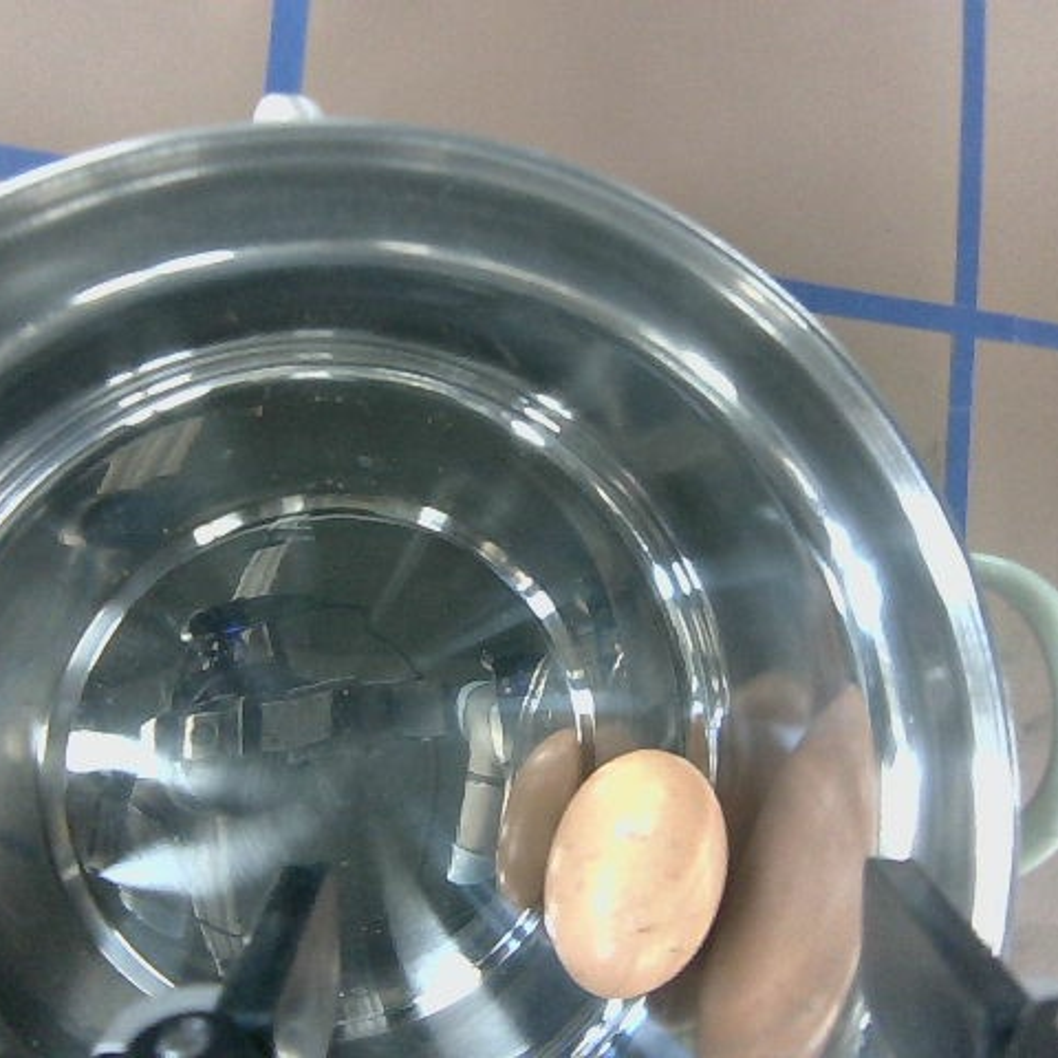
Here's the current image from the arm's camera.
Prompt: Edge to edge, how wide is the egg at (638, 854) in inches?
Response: 1.7 inches

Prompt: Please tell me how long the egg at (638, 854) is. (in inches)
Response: 2.4 inches

